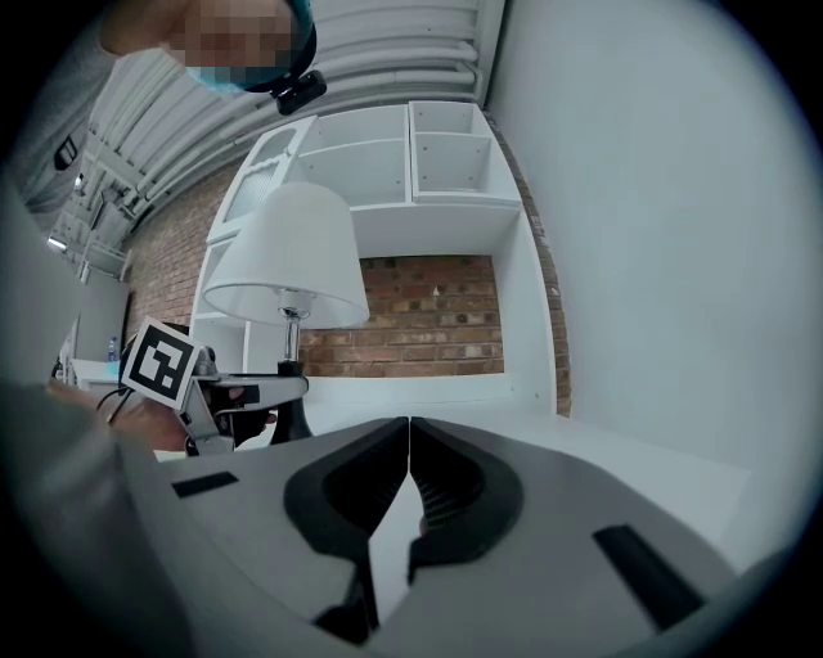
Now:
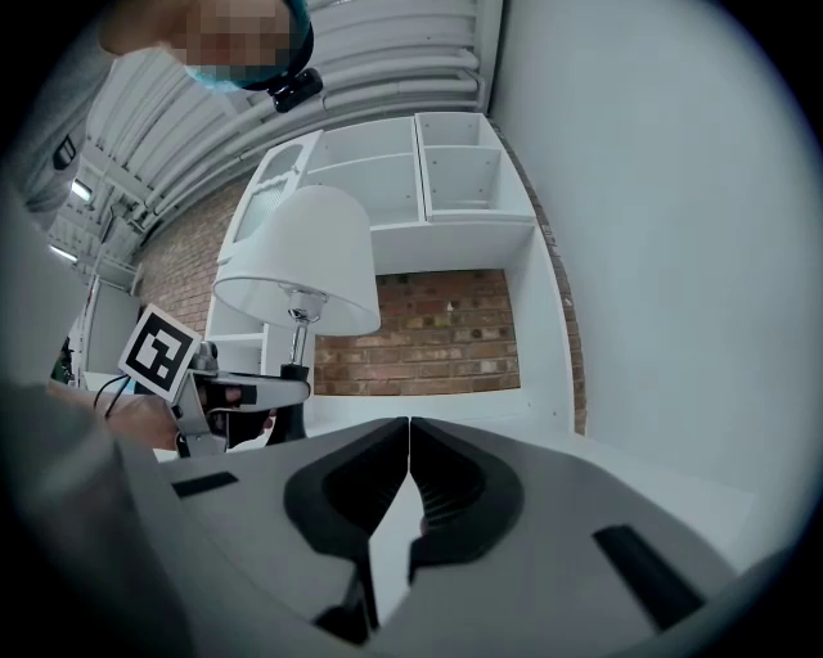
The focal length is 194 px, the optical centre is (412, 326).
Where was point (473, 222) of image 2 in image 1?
[459, 205]
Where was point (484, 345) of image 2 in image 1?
[469, 329]
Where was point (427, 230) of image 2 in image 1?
[413, 211]
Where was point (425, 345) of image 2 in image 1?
[410, 328]
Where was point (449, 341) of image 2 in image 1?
[434, 325]
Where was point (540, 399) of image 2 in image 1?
[523, 382]
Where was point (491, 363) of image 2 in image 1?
[476, 347]
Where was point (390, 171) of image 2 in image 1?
[381, 156]
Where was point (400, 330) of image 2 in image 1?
[386, 314]
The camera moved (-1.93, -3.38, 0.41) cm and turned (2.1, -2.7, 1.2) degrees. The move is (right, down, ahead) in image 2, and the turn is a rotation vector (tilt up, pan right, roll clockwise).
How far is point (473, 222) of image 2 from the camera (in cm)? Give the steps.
Match in image 1: (459, 205)
Lens distortion: too large to triangulate
Estimated depth ≈ 43.3 cm
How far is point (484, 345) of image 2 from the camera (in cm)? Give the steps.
Match in image 1: (469, 329)
Lens distortion: small
With the camera's turn undone = (469, 329) rotated by (-2.1, 2.7, -1.2) degrees = (479, 335)
Disparity in y = 335 - 345 = -10 px
Pixels from centre = 335 - 326 = 9 px
Depth = (focal length · move down - pixels from centre · move ahead) / disparity = (194 · (-3.38) - 9 · 0.41) / (-10) = (-655.72 - 3.69) / (-10) = -659.41 / (-10) = 65.9 cm
